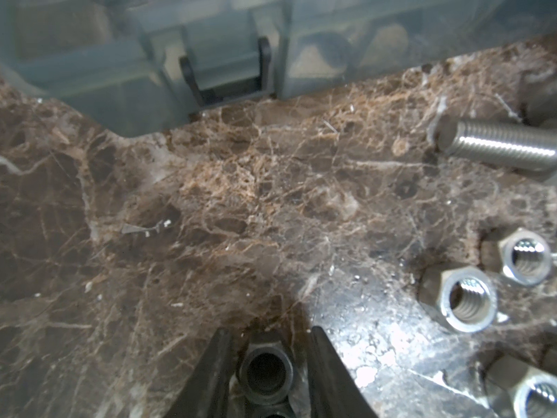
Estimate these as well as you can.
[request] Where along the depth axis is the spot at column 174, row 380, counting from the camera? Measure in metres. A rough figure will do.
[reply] 0.09 metres, roughly.
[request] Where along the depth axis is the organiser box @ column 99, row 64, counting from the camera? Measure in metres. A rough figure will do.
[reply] 0.05 metres, roughly.
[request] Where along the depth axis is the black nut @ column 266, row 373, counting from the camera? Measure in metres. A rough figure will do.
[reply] 0.09 metres, roughly.
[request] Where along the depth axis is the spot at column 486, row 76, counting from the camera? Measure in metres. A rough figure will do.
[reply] 0.12 metres, roughly.
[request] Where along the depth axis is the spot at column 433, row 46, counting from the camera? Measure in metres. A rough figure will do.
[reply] 0.10 metres, roughly.
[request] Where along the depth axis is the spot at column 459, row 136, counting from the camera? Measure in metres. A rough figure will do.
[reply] 0.10 metres, roughly.
